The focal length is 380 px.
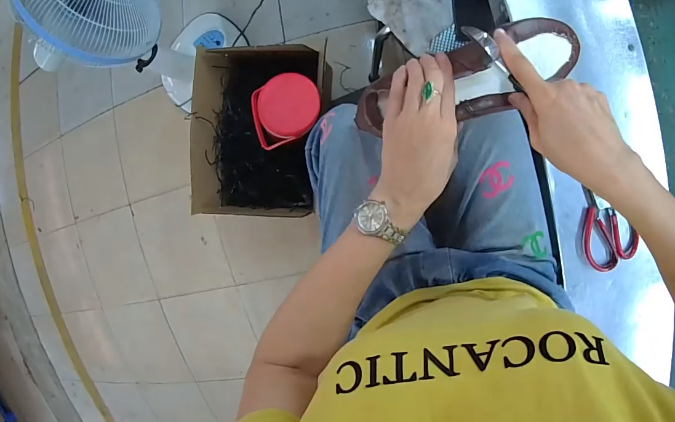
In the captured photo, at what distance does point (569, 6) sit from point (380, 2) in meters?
0.419

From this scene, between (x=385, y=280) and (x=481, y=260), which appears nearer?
(x=481, y=260)

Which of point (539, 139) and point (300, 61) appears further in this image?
point (300, 61)

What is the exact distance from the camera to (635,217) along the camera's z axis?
225 millimetres

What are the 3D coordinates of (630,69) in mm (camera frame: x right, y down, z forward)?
(438, -219, 420)

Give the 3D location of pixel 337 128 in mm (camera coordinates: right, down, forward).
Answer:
(-2, -113, 513)

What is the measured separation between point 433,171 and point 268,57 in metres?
0.778

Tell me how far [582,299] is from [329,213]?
41.2 cm

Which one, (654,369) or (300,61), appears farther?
(300,61)

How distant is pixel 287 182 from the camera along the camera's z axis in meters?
1.088

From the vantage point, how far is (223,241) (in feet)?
4.456

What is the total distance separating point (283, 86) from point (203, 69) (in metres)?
0.314

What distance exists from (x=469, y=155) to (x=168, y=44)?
1.217 metres

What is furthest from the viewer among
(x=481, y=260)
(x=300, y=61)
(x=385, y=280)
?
(x=300, y=61)

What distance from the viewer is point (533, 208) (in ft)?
1.546

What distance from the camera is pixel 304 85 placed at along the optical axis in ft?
2.561

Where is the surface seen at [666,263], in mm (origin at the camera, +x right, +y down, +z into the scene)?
(272, 53, 227)

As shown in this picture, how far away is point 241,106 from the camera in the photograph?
3.359ft

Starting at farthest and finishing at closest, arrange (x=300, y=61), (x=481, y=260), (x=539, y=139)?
1. (x=300, y=61)
2. (x=481, y=260)
3. (x=539, y=139)

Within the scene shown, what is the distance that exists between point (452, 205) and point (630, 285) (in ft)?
1.082

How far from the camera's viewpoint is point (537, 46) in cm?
33.2

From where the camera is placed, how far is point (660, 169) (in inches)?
17.13

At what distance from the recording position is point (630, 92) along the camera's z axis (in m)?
0.426
